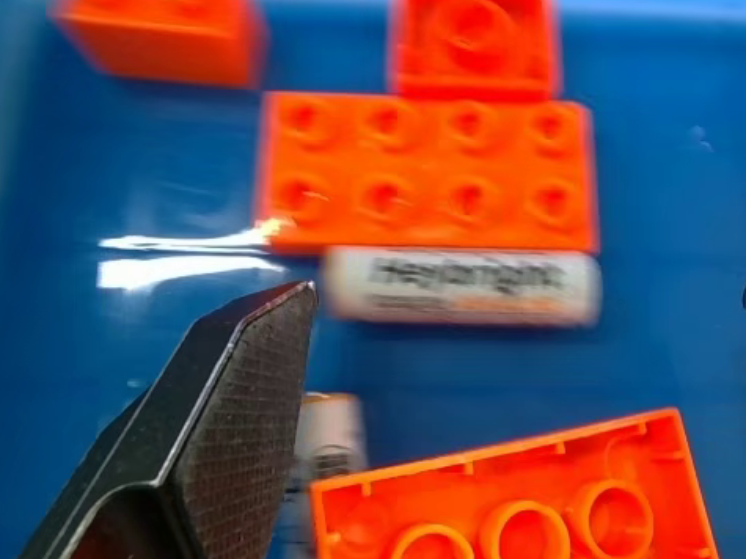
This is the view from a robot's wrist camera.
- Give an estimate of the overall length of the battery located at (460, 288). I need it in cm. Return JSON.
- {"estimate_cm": 5.4}
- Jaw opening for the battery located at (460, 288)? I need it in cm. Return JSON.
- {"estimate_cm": 1.4}
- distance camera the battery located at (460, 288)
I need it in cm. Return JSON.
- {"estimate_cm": 11.9}
